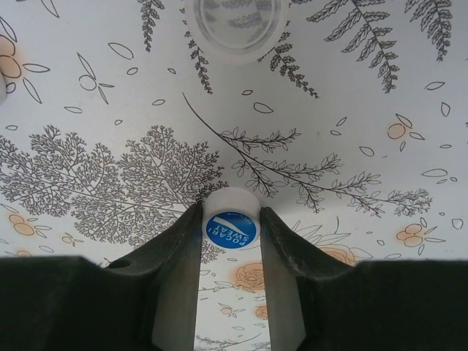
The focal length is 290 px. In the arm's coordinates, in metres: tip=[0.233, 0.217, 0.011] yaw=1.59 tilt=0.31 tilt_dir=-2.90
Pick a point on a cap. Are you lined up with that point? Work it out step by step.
Cap: at (229, 227)
Going straight down, the gripper lands at: (232, 211)
Offset right in the picture: about -0.001 m
Offset up in the picture: about -0.002 m
Picture right, in the arm's axes = (cos(yaw), sin(yaw)) = (cos(1.59), sin(1.59)) = (-0.019, 1.000)
Picture up, in the arm's axes = (-sin(yaw), cos(yaw)) = (-1.000, -0.019)
Move = offset right * picture right + offset up * picture up = -0.001 * (-0.019, 1.000) + (-0.002) * (-1.000, -0.019) = (0.002, -0.001) m
New position = tip + move = (0.233, 0.217) + (0.002, -0.001) = (0.235, 0.216) m
Length of the move = sqrt(0.002^2 + (-0.001)^2) = 0.002 m
Lined up (within 0.02 m)? 0.002 < 0.02, so yes
